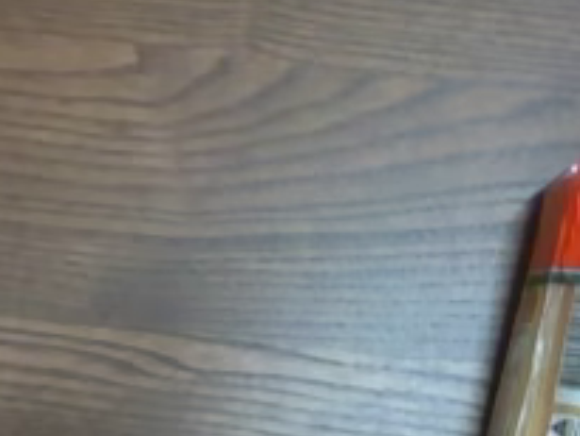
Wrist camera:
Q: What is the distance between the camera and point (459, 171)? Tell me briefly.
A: The camera is separated from point (459, 171) by 39 centimeters.
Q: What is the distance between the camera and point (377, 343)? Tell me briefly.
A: The camera is separated from point (377, 343) by 37 centimeters.
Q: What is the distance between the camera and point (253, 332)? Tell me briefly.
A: The camera is separated from point (253, 332) by 37 centimeters.
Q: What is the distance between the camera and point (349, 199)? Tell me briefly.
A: The camera is separated from point (349, 199) by 39 centimeters.
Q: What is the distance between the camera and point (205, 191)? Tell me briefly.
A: The camera is separated from point (205, 191) by 38 centimeters.
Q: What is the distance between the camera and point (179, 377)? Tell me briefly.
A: The camera is separated from point (179, 377) by 36 centimeters.
